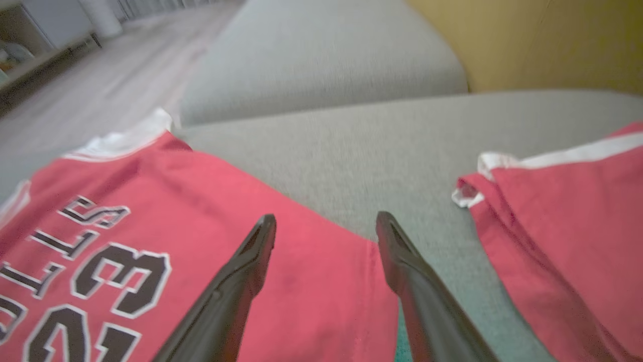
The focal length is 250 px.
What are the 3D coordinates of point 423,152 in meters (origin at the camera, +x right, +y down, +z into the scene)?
(0.091, -0.045, 0.224)

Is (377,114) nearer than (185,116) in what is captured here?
Yes

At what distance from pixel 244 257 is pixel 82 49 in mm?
3498

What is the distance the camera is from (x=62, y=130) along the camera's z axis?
121.2 cm

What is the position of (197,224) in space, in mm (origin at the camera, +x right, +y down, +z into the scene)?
(-91, 17, 181)

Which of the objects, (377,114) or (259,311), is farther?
(377,114)

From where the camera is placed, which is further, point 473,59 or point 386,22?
point 386,22

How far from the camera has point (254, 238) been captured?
0.095m

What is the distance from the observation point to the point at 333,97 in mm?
433

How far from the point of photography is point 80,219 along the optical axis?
20.8 centimetres

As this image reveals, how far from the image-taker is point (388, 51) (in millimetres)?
450

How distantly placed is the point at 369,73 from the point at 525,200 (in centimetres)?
36.4

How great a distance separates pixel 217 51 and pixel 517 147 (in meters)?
0.599

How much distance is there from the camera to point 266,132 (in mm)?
279

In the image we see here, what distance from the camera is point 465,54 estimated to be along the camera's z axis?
0.469 metres

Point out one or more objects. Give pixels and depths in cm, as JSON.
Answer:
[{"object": "red garment", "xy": [567, 216], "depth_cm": 13.0}]

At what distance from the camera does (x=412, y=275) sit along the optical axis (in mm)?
77

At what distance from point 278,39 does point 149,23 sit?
3.081 metres
